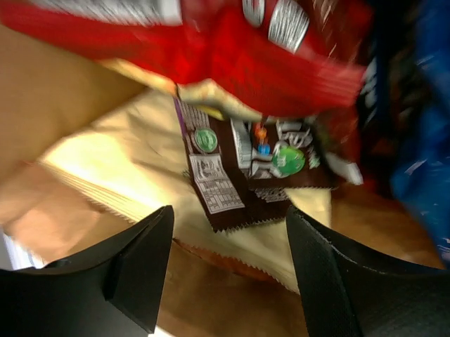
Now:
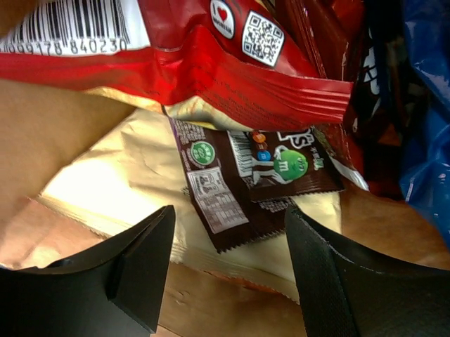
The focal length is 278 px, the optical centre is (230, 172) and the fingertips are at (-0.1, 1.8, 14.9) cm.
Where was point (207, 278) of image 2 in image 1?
[196, 261]
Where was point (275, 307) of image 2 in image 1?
[264, 291]
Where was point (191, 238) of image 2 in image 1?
[188, 217]
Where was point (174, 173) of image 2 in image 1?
[176, 156]
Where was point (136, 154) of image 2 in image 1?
[140, 134]
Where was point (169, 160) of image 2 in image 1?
[172, 144]
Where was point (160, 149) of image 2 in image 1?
[164, 133]
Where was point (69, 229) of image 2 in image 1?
[65, 197]
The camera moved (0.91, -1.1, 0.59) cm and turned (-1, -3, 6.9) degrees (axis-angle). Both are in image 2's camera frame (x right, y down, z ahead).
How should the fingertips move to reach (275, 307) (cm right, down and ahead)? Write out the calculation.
Same point in image 1: (264, 291)
Lens distortion: small
Corrected for the turn = (264, 291) rotated by (1, 3, -6.9) degrees = (292, 281)
Shift in y = 281 - 307 = -26 px
Pixels from centre = 281 - 172 = 109 px
Depth = (focal length × move down - pixels from centre × move ahead) / shift = (278 × (-1.1) - 109 × 0.59) / (-26) = (-305.8 - 64.31) / (-26) = -370.11 / (-26) = 14.2 cm
Right of the camera = (x - centre x) × depth / focal length = (275 - 230) × 14.2 / 278 = 2.3 cm
Down from the camera = (y - centre y) × depth / focal length = (307 - 172) × 14.2 / 278 = 6.9 cm
From the fingertips = (right, down, depth) - fingertips = (2.3, 6.9, 14.2) - (-0.1, 1.8, 14.9) = (2.4, 5.1, -0.7) cm
Between the fingers? no
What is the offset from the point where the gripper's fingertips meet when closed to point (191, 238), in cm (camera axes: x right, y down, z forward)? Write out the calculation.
Same point in image 1: (188, 217)
Lens distortion: small
Corrected for the turn = (188, 217) rotated by (1, 3, -6.9) degrees = (208, 216)
Shift in y = 216 - 238 = -22 px
Pixels from centre = 216 - 172 = 44 px
Depth = (focal length × move down - pixels from centre × move ahead) / shift = (278 × (-1.1) - 44 × 0.59) / (-22) = (-305.8 - 25.96) / (-22) = -331.76 / (-22) = 15.1 cm
Right of the camera = (x - centre x) × depth / focal length = (191 - 230) × 15.1 / 278 = -2.1 cm
Down from the camera = (y - centre y) × depth / focal length = (238 - 172) × 15.1 / 278 = 3.6 cm
From the fingertips = (right, down, depth) - fingertips = (-2.1, 3.6, 15.1) - (-0.1, 1.8, 14.9) = (-2.0, 1.8, 0.2) cm
Between the fingers? maybe
